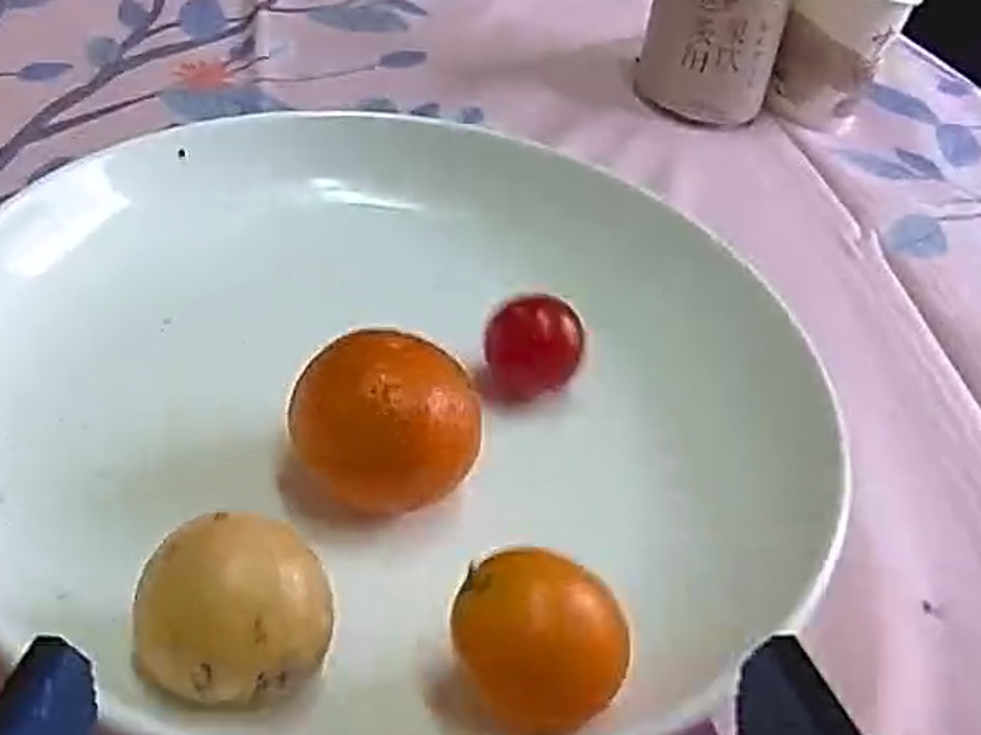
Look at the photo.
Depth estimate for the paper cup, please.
43.1 cm

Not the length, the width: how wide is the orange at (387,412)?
4.6 cm

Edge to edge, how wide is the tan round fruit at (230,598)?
4.0 cm

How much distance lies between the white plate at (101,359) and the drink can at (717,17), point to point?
31.6 cm

